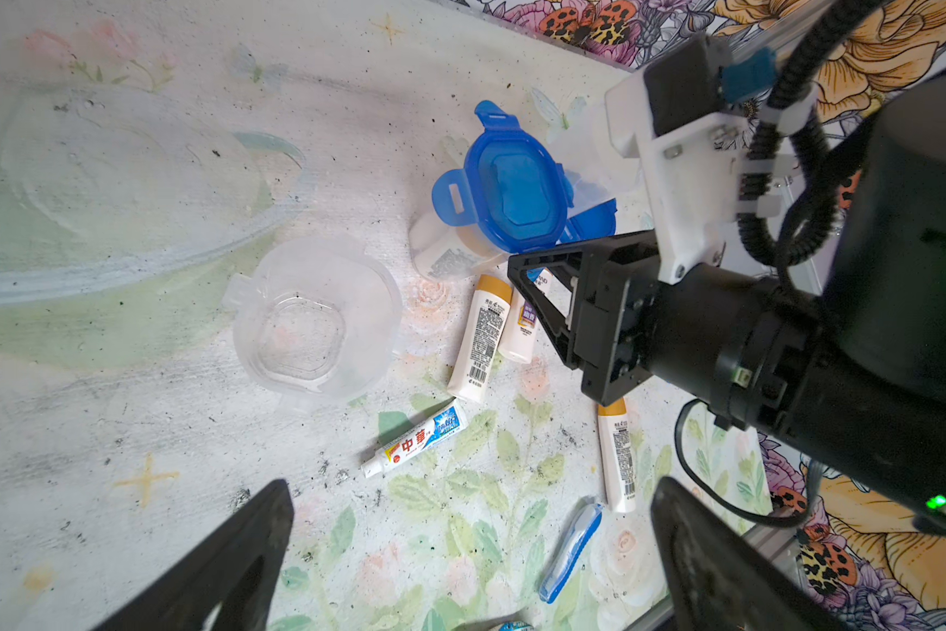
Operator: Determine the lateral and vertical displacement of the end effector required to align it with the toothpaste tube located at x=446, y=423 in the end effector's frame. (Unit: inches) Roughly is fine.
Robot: 1 left; 7 down
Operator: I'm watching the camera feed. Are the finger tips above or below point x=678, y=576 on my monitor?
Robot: Above
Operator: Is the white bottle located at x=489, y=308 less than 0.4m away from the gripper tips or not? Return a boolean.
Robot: True
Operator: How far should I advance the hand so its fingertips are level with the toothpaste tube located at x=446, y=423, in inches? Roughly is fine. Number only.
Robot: 8
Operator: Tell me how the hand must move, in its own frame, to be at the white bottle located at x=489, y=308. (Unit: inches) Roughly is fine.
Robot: 1 right; 4 down; 10 forward
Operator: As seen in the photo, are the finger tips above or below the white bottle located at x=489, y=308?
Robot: Below
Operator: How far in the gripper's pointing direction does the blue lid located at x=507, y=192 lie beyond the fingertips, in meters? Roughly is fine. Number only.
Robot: 0.19
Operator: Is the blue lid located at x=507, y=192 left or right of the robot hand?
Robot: right
